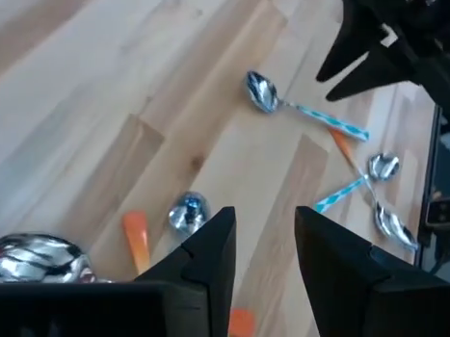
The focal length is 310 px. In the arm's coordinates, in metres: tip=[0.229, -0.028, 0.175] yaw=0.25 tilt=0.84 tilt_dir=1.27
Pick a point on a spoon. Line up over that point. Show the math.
Spoon: pixel (36, 258)
Going straight down, the gripper lands at: (142, 252)
Gap right in the picture: about -0.071 m
Gap up in the picture: about -0.008 m
Picture right, in the arm's axes = (cos(yaw), sin(yaw)) = (cos(0.25), sin(0.25)) = (0.969, 0.247)
Picture up, in the arm's axes = (-sin(yaw), cos(yaw)) = (-0.247, 0.969)
Move = gap right * picture right + gap up * picture up = -0.071 * (0.969, 0.247) + (-0.008) * (-0.247, 0.969) = (-0.067, -0.025) m
Goal = tip + move = (0.229, -0.028) + (-0.067, -0.025) = (0.162, -0.053) m
Length of the move = sqrt((-0.067)^2 + (-0.025)^2) = 0.072 m
Lined up already (within 0.02 m)? 0.072 >= 0.02, so no
